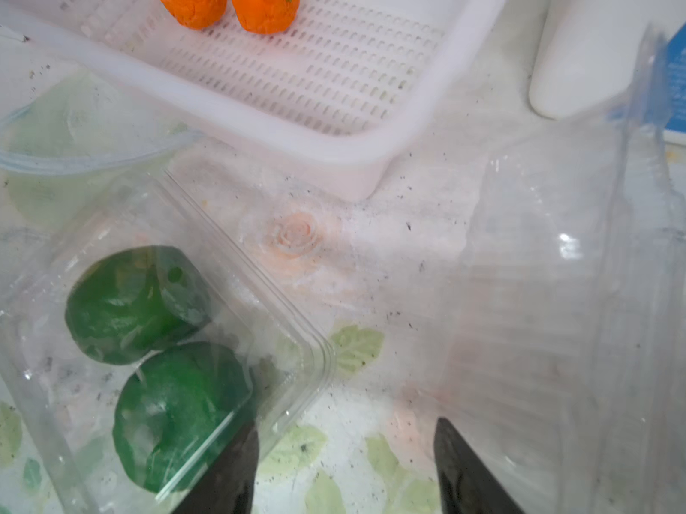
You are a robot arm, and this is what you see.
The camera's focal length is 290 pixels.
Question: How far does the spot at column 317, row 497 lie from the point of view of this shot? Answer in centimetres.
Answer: 17.0

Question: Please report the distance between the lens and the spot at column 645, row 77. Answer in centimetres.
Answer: 17.8

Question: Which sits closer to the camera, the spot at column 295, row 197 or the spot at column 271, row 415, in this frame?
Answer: spot at column 271, row 415

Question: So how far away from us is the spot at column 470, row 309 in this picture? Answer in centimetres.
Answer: 19.2

